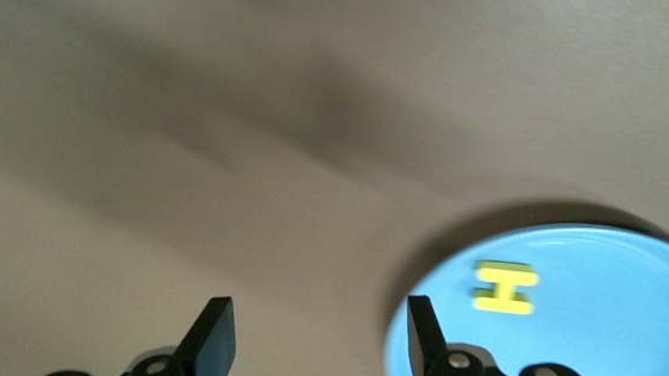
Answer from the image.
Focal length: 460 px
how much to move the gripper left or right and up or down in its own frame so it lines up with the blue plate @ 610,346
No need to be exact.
17 centimeters right, then 7 centimeters down.
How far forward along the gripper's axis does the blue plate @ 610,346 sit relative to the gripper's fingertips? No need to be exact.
10 centimeters.
